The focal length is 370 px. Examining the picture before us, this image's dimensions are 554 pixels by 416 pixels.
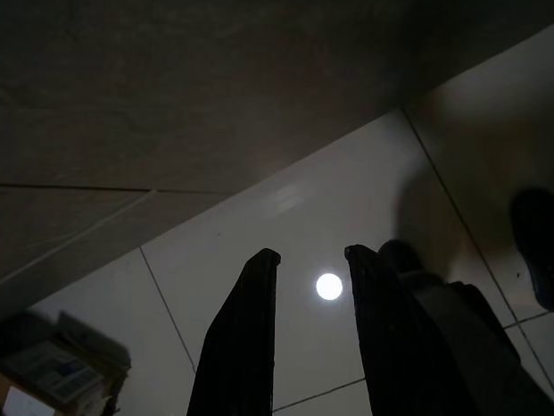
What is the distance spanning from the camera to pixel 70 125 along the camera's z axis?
0.633 feet

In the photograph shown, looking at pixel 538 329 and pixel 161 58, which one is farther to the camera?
pixel 538 329

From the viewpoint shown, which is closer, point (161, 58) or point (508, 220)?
point (161, 58)

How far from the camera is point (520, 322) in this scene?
61.0cm

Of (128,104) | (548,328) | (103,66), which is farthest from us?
(548,328)

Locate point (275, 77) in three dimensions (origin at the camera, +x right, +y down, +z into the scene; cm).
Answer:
(-0.1, -9.1, 25.1)

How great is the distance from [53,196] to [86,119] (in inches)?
4.26

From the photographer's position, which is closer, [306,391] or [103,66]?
[103,66]

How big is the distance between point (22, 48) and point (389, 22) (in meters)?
0.221

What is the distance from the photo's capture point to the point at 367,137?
2.107 feet

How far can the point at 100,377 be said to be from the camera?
724 millimetres

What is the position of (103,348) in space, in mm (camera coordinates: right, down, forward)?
(-387, 314, 801)

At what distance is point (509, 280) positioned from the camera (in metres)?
0.604

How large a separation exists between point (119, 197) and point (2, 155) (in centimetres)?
15.6

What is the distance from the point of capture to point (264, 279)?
0.300 ft

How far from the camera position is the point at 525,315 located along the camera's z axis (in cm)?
59.9

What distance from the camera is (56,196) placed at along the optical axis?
0.274 meters

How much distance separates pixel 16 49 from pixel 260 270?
0.124 m

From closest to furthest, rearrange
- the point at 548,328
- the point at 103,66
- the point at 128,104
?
1. the point at 103,66
2. the point at 128,104
3. the point at 548,328

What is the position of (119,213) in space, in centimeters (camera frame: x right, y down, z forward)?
(-17.3, 0.7, 39.6)

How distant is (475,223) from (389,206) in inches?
5.67

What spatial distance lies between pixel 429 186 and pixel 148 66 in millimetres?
557

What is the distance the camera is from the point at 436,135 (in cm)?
61.8
